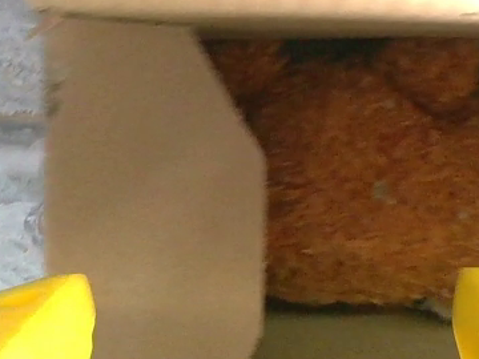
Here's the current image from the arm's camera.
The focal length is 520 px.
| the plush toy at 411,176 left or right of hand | right |
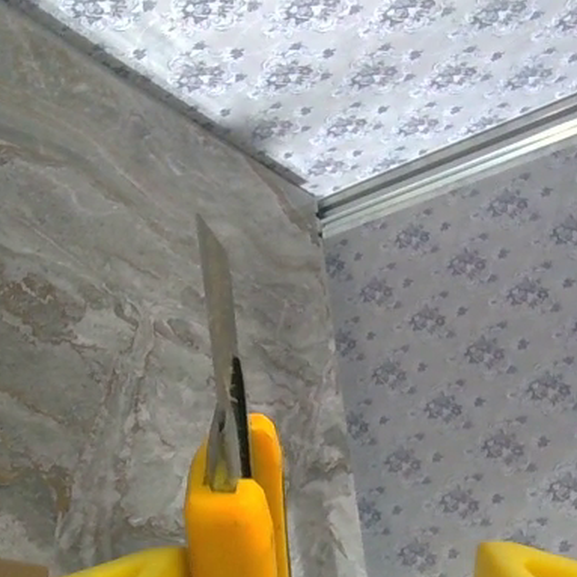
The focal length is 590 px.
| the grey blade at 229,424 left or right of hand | left |
